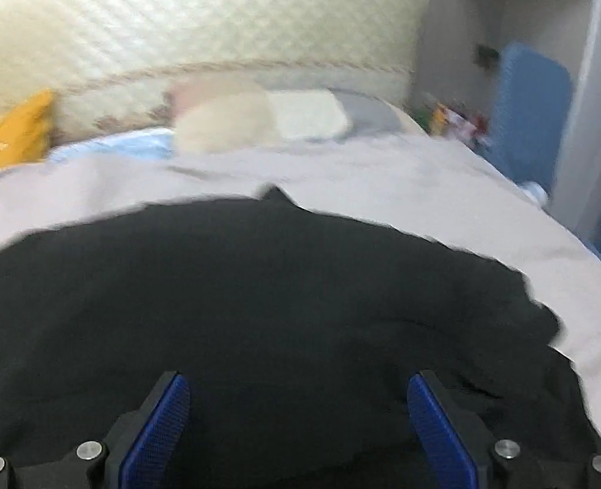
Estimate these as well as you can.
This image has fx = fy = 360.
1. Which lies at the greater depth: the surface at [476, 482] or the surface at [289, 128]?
The surface at [289, 128].
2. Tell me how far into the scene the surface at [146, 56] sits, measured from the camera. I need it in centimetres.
Estimated at 84.2 cm.
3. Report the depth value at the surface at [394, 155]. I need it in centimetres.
Maybe 72.3 cm.
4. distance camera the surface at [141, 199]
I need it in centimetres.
Roughly 53.5 cm from the viewpoint.
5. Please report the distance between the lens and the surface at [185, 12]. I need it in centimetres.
The surface at [185, 12] sits about 81.1 cm away.
